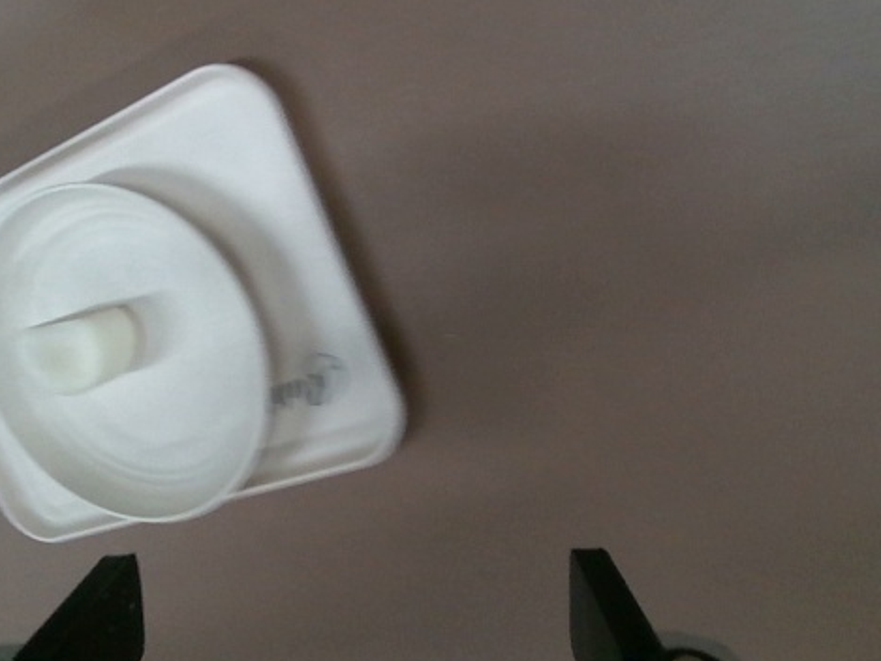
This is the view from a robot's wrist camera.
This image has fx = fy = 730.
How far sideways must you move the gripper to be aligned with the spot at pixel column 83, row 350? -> 16.7 cm to the left
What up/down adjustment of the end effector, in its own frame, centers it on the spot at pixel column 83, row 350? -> 0.3 cm up
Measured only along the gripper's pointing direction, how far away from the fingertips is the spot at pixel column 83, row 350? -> 24.7 cm
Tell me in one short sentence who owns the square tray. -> The photo can't show who owns the tray.
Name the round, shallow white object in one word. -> Plate
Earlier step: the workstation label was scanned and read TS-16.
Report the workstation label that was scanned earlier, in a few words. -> Workstation label TS-16
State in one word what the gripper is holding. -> Nothing
